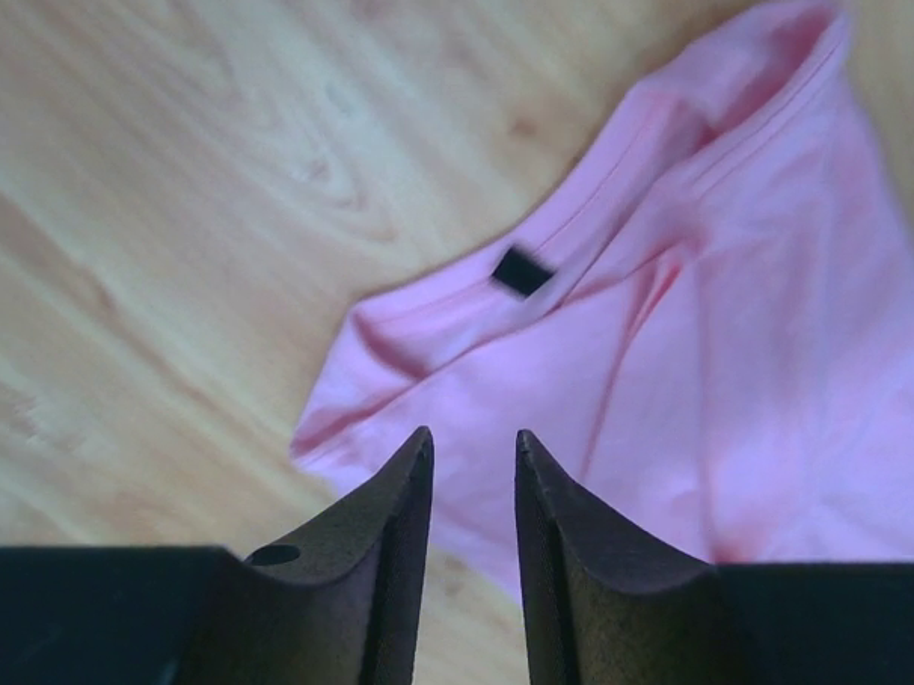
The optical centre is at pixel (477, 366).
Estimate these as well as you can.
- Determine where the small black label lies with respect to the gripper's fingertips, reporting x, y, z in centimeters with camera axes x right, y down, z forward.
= 1.7, -5.7, 8.3
